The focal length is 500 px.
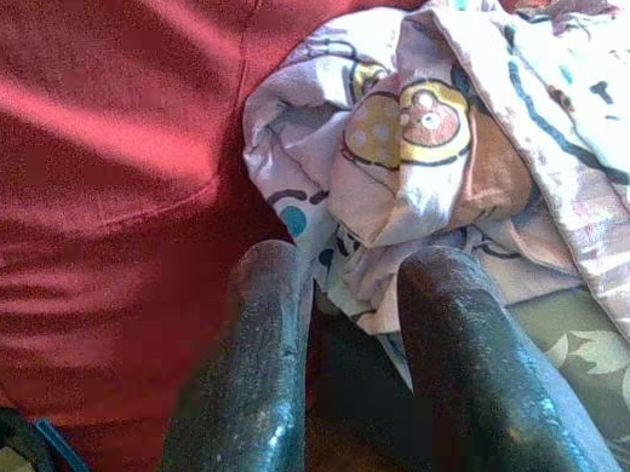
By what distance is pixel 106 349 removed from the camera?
43.5 cm

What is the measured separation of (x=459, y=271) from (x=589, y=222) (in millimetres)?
310

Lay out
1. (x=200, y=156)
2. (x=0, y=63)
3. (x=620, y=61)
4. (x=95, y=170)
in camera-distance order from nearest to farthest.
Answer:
1. (x=0, y=63)
2. (x=95, y=170)
3. (x=200, y=156)
4. (x=620, y=61)

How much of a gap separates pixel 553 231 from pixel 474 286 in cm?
31.2

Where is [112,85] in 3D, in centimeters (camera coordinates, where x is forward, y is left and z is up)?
(29.2, 12.2, 9.1)

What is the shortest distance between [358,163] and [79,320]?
0.261 metres

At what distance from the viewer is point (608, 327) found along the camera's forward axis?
34.4 cm

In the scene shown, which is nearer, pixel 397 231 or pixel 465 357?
pixel 465 357

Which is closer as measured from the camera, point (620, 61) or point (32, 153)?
point (32, 153)

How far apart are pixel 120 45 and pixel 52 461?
355mm

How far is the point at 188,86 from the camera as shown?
348 millimetres

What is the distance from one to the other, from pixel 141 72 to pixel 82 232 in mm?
124

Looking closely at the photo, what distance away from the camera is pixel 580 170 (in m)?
0.344

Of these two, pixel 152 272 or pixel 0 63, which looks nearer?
pixel 0 63

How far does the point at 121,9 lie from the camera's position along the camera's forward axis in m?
0.261

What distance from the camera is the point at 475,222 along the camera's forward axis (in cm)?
37.4

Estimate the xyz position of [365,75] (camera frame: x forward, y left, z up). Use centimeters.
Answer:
(42.8, -4.4, 14.1)

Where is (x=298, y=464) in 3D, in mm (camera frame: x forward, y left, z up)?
(61, 2, -29)

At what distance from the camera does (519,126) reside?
0.344 metres

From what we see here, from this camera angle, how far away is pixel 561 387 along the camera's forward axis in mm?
60

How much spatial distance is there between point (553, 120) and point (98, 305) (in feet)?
1.261

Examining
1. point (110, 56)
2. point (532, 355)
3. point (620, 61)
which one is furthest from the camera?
point (620, 61)

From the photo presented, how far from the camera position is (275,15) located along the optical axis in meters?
0.375
